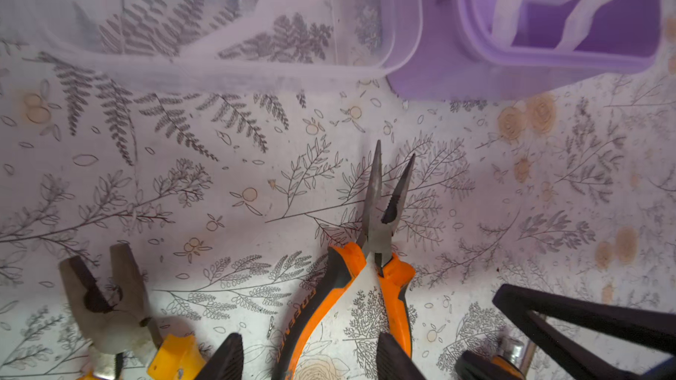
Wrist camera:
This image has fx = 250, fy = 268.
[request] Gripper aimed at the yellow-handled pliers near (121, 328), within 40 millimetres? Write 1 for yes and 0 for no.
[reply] 0
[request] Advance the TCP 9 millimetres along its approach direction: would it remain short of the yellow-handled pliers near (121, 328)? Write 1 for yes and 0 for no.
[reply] 1
